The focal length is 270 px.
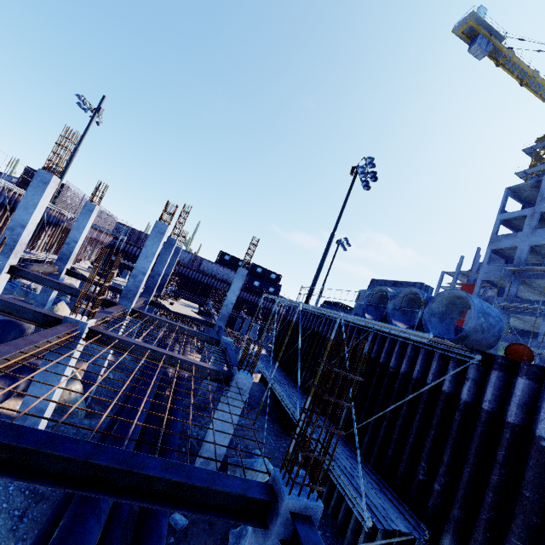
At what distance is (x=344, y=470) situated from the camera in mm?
7117

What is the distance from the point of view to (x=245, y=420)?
13.2 m

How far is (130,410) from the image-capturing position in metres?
8.21

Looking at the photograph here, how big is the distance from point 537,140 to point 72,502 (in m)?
67.6

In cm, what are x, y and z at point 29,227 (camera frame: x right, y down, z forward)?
(-1027, -189, 1152)

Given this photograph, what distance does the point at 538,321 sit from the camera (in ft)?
94.3

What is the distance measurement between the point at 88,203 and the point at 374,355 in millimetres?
17558

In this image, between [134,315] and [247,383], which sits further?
[134,315]

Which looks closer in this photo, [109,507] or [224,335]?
[109,507]

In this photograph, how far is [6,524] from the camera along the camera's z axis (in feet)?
19.2

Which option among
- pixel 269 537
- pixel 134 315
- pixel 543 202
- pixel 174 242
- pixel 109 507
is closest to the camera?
pixel 269 537

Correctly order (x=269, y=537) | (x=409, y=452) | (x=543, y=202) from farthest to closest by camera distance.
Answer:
(x=543, y=202), (x=409, y=452), (x=269, y=537)

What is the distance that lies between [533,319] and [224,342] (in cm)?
3386

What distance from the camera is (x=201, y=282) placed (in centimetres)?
4175

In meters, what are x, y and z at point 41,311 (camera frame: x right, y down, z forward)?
(-6.25, 1.05, 7.37)

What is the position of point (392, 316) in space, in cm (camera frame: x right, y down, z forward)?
(466, 171, 1061)

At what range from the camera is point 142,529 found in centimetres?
559

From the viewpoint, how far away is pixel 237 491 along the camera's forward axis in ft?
11.9

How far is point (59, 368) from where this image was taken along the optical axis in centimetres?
726

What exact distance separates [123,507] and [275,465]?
6.02 m

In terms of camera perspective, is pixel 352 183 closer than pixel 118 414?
No

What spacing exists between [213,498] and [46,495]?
20.4 ft

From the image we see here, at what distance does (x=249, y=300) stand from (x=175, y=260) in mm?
22458
